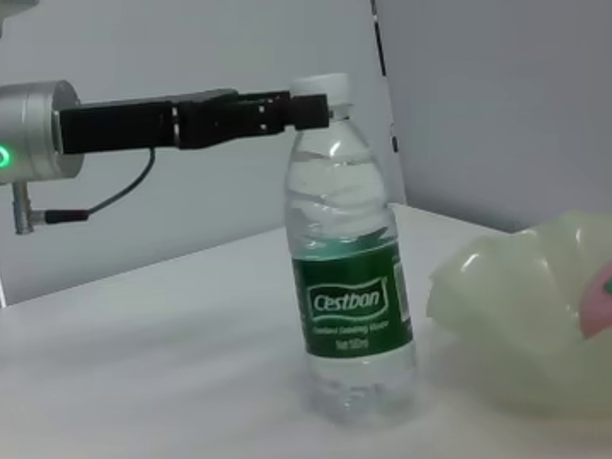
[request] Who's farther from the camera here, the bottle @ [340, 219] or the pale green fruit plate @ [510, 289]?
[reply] The pale green fruit plate.
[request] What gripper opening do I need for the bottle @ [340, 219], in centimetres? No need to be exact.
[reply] About 6 cm.
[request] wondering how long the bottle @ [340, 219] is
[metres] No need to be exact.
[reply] About 0.19 m.
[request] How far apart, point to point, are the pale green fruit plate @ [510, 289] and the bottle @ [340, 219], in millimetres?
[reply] About 153 mm.
